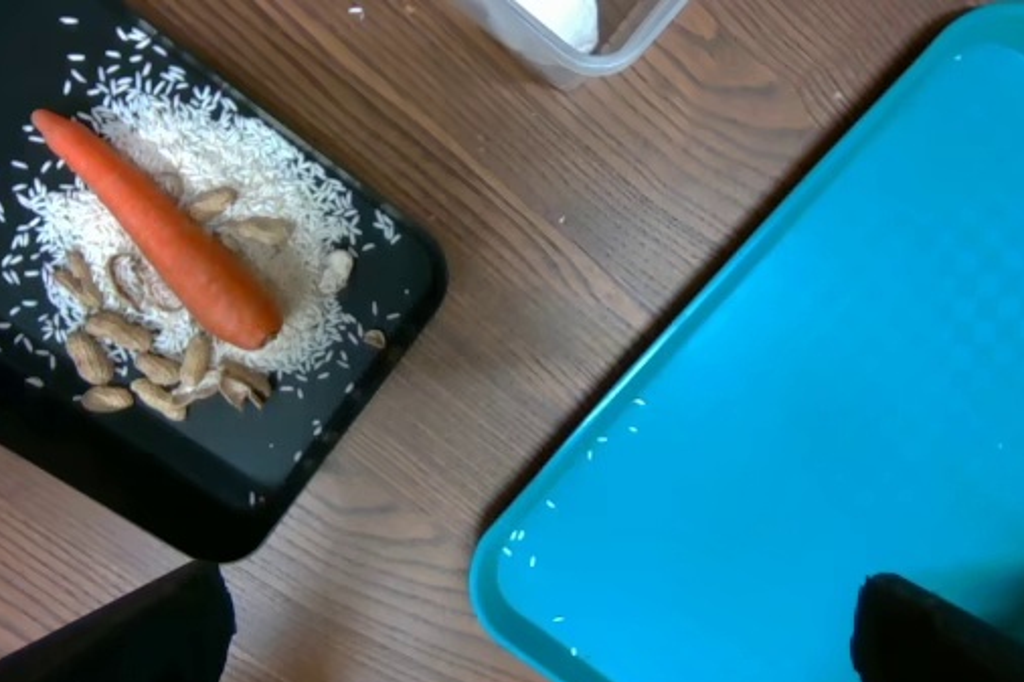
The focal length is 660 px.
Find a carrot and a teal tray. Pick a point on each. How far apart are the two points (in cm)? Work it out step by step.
Carrot: at (229, 304), depth ~ 27.8 cm
Teal tray: at (899, 411), depth ~ 35.3 cm
Gap across the image ~ 32.9 cm
Depth gap = 35.3 - 27.8 = 7.5 cm
Distance = sqrt(gap across the image**2 + depth gap**2) = sqrt(32.9**2 + 7.5**2) = 33.7 cm
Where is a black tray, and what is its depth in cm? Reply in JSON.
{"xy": [203, 476], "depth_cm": 32.9}
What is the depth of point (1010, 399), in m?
0.36
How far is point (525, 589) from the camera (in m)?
0.36
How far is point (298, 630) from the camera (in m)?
0.35
